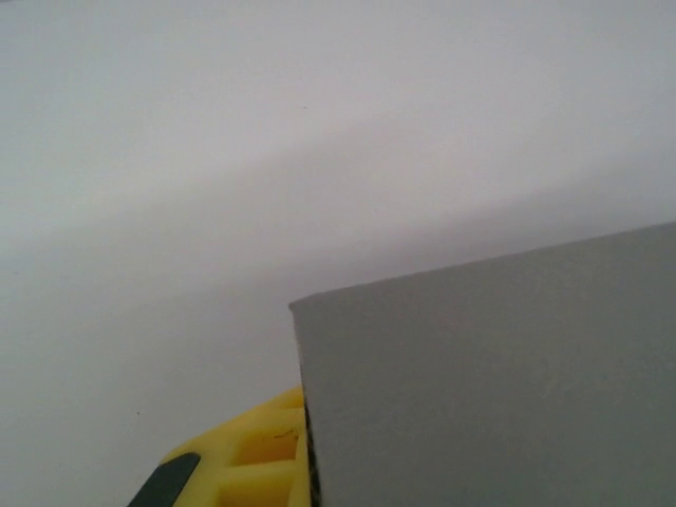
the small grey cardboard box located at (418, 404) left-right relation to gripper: right
